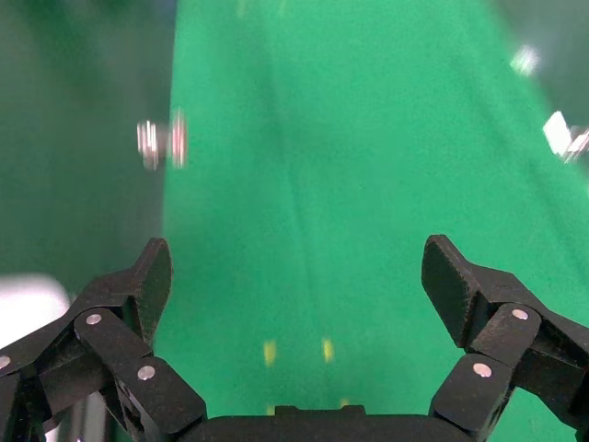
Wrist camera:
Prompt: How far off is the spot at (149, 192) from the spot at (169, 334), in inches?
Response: 7

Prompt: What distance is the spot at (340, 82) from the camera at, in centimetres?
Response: 61

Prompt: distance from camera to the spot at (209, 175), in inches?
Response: 21

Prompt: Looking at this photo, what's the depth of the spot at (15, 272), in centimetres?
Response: 46

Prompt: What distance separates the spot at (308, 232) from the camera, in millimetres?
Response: 492

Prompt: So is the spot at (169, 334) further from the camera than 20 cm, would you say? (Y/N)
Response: Y

